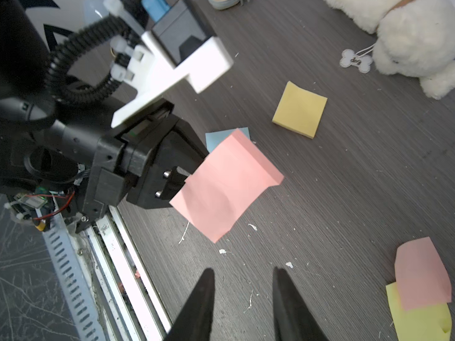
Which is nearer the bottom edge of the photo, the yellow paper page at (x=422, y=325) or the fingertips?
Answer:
The yellow paper page at (x=422, y=325)
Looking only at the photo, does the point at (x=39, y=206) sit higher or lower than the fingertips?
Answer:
Higher
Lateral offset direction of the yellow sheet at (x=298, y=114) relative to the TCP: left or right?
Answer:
Right
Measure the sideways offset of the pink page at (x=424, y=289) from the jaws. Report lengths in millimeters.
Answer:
232 millimeters to the right
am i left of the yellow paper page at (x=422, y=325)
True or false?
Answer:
True
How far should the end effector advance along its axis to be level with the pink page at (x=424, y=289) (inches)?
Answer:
4.4 inches
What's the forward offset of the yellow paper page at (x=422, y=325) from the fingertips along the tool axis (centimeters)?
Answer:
9.4 centimeters
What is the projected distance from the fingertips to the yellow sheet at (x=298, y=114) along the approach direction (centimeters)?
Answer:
29.5 centimeters
